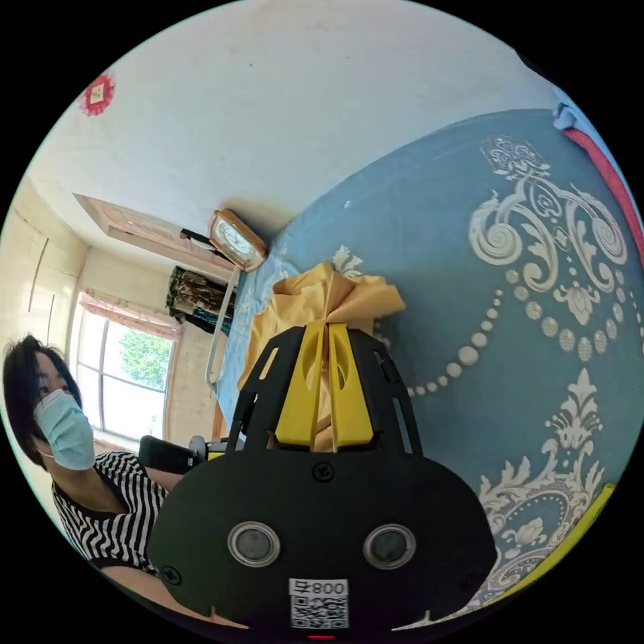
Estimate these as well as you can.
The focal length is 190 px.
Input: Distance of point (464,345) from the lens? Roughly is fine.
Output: Looks like 21 centimeters.
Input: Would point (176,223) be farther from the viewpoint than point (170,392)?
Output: Nope
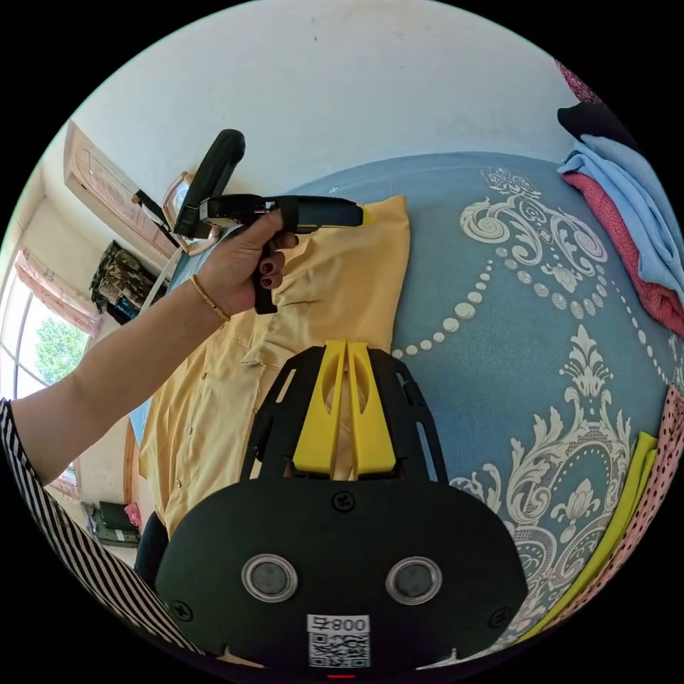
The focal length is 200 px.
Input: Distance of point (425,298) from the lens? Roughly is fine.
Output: Looks like 22 centimeters.
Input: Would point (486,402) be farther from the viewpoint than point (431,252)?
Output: Nope
